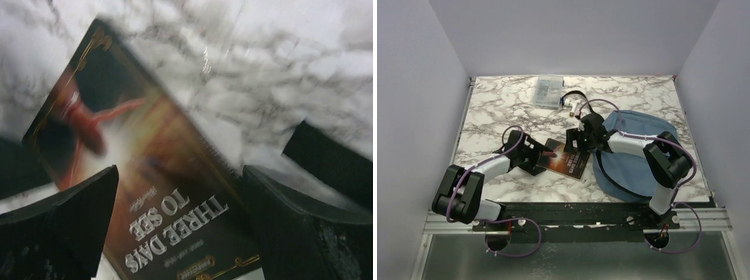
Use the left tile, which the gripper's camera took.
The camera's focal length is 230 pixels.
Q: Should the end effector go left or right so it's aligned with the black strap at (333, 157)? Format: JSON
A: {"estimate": "right"}
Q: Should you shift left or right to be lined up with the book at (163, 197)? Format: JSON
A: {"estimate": "left"}
